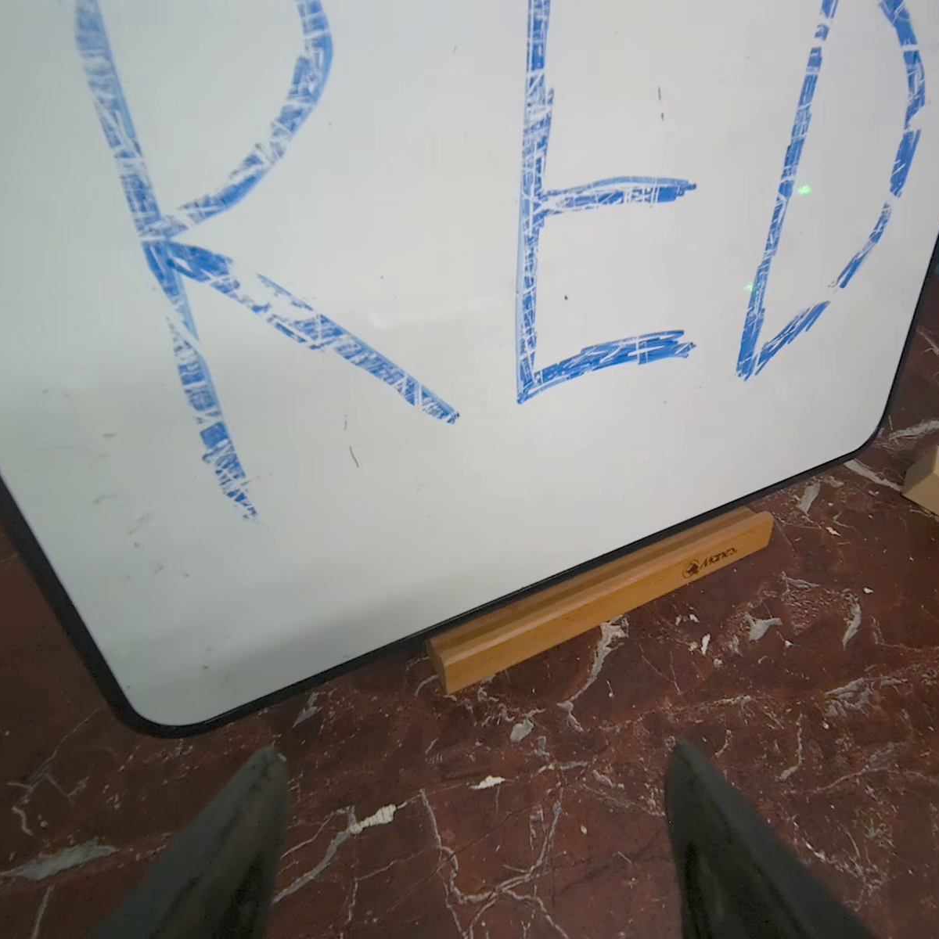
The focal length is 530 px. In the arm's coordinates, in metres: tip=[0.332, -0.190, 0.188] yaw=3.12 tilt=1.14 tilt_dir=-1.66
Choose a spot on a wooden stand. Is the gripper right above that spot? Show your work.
Wooden stand: pixel (498, 640)
Spot straight below the gripper: (416, 852)
Error right in the picture ~ 0.027 m
Error up in the picture ~ 0.067 m
Picture right, in the arm's axes = (cos(yaw), sin(yaw)) = (cos(3.12), sin(3.12)) = (-1.000, 0.022)
Picture up, in the arm's axes = (-sin(yaw), cos(yaw)) = (-0.022, -1.000)
Move = error right * picture right + error up * picture up = 0.027 * (-1.000, 0.022) + 0.067 * (-0.022, -1.000) = (-0.028, -0.066) m
New position = tip + move = (0.332, -0.190) + (-0.028, -0.066) = (0.304, -0.256) m
Distance to move = sqrt((-0.028)**2 + (-0.066)**2) = 0.072 m
Lined up (within 0.02 m)? 0.072 >= 0.02, so no
